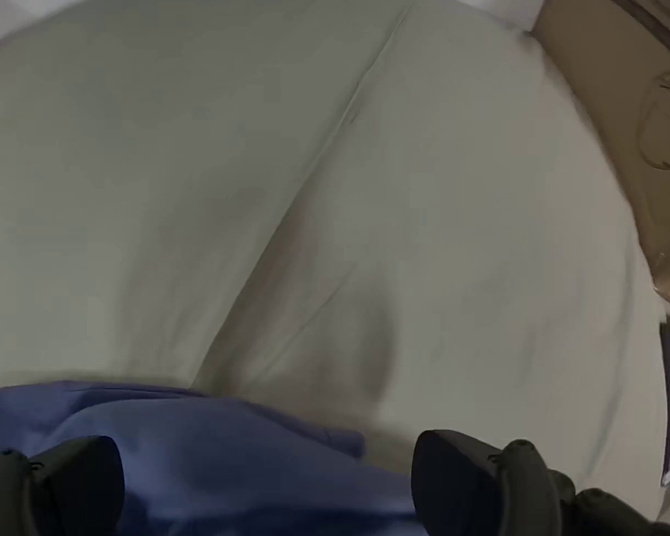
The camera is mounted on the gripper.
lens-to-surface at column 170, row 162 distance:
17.9 cm
the surface at column 142, row 358 z-depth:
12.5 cm
distance from camera to the surface at column 516, row 125:
26.3 cm
farther item, the surface at column 41, row 384 vs the surface at column 466, row 68:
The surface at column 466, row 68
lens-to-surface at column 501, row 431 distance:
14.1 cm
the surface at column 83, row 333 distance from viewpoint:
12.4 cm
spatial distance the surface at column 516, row 125 to the surface at column 142, row 358:
35.8 cm
